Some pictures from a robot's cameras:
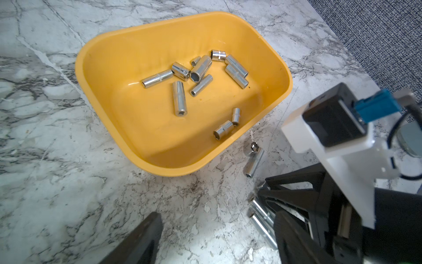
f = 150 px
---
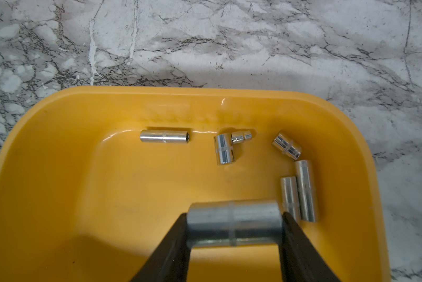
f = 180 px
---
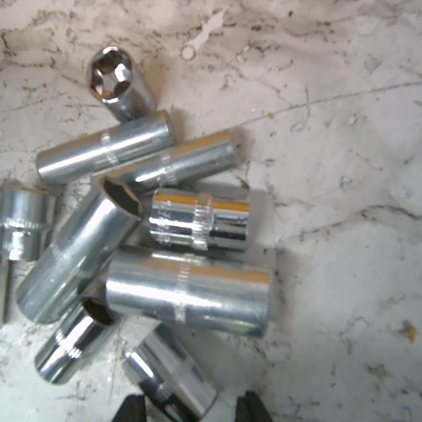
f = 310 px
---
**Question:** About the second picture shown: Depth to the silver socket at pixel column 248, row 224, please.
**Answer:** 3.2 inches.

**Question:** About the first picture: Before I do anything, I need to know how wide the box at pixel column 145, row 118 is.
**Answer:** 6.2 inches.

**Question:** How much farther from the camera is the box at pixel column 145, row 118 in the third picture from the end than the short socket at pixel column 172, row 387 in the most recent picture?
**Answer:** 3.7 inches.

